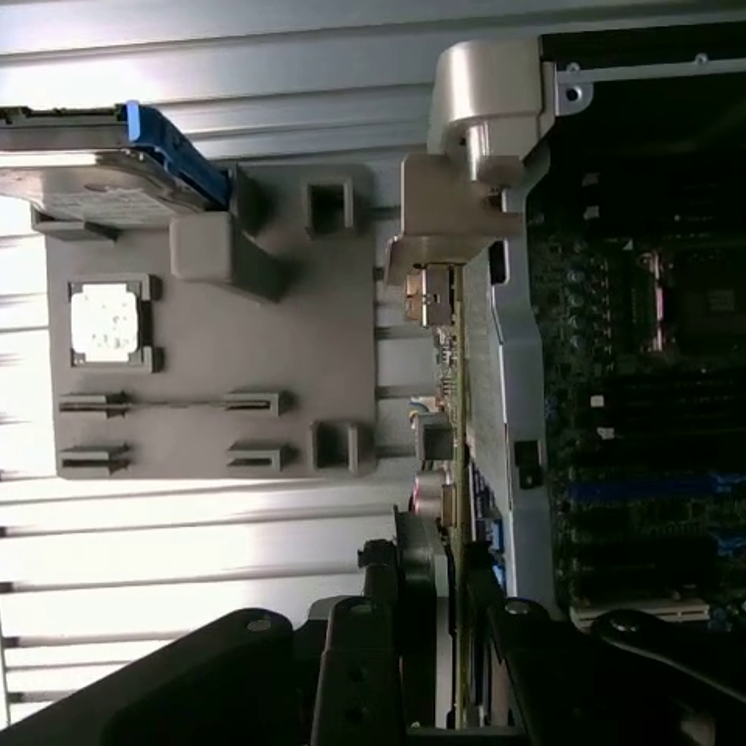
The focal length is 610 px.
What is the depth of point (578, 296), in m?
0.381
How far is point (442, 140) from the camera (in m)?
0.261
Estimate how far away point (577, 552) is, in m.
0.398
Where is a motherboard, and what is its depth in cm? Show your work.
Pixel: (711, 288)
Endpoints: (708, 153), (721, 629)
Apparent span = √((721 - 708)² + (629 - 153)²) = 476 px
Real span ≈ 30.4 cm
Depth = focal length × real span / apparent span = 610 × 30.4 / 476 = 39.0 cm
